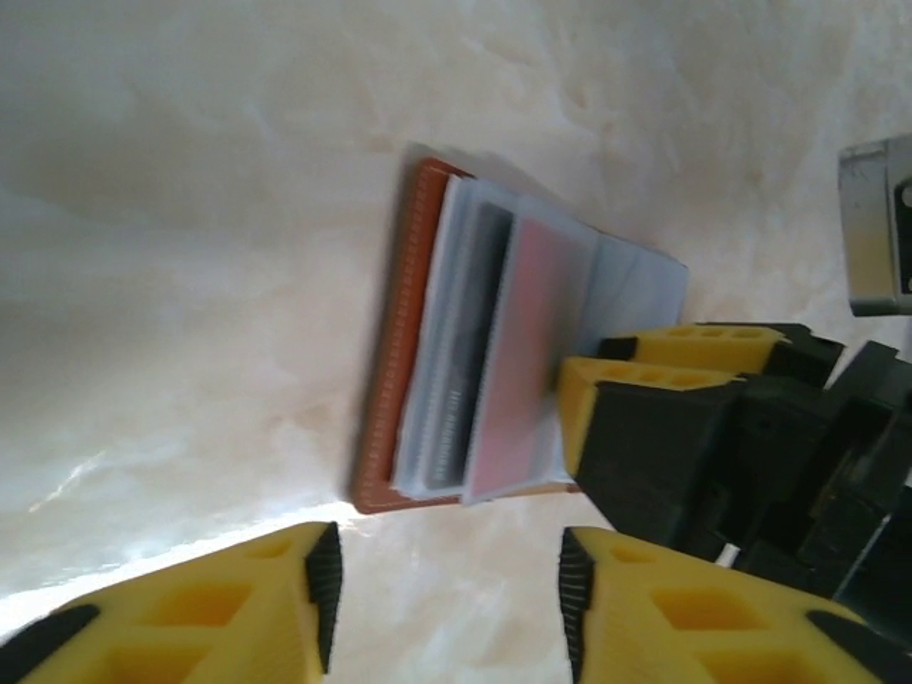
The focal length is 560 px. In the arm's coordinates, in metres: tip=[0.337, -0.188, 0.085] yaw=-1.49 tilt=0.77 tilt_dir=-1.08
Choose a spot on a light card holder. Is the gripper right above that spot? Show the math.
Light card holder: pixel (385, 384)
Where the gripper would land: (271, 441)
Gap right in the picture ~ 0.031 m
Gap up in the picture ~ 0.013 m
Picture right, in the arm's axes = (cos(yaw), sin(yaw)) = (cos(-1.49), sin(-1.49)) = (0.081, -0.997)
Picture up, in the arm's axes = (-sin(yaw), cos(yaw)) = (0.997, 0.081)
Move = gap right * picture right + gap up * picture up = 0.031 * (0.081, -0.997) + 0.013 * (0.997, 0.081) = (0.015, -0.030) m
New position = tip + move = (0.337, -0.188) + (0.015, -0.030) = (0.352, -0.218) m
Distance to move = sqrt(0.015**2 + (-0.030)**2) = 0.034 m
Lined up (within 0.02 m)? 0.034 >= 0.02, so no
